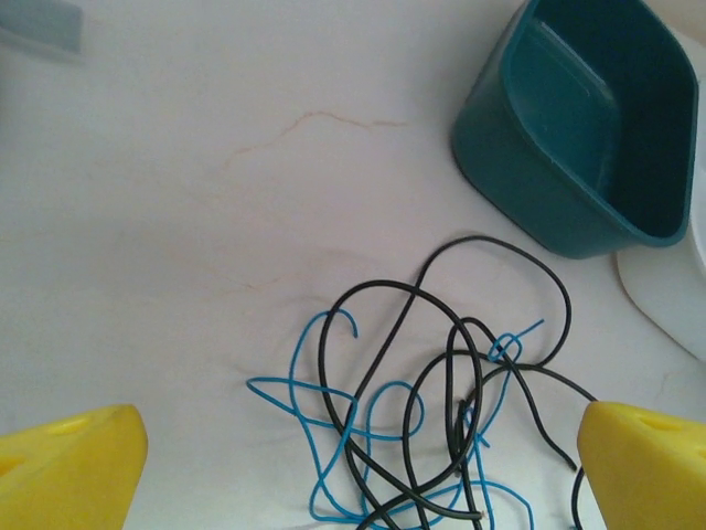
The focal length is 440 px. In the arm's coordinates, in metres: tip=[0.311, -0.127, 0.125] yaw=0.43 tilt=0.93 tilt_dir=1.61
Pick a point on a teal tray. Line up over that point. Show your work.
Teal tray: at (575, 131)
Spot straight below the gripper: (243, 433)
Offset right in the image ≈ 0.258 m
Offset up in the image ≈ 0.240 m
Image right, in the arm's axes = (cos(yaw), sin(yaw)) = (cos(0.43), sin(0.43)) = (0.909, 0.417)
Image up, in the arm's axes = (-sin(yaw), cos(yaw)) = (-0.417, 0.909)
Move = offset right · image right + offset up · image up = 0.258 · (0.909, 0.417) + 0.240 · (-0.417, 0.909) = (0.134, 0.326) m
Target = tip + move = (0.311, -0.127) + (0.134, 0.326) = (0.445, 0.199) m
Length of the move = √(0.134² + 0.326²) = 0.352 m
Lined up to begin with (within 0.02 m)? 0.352 ≥ 0.02, so no
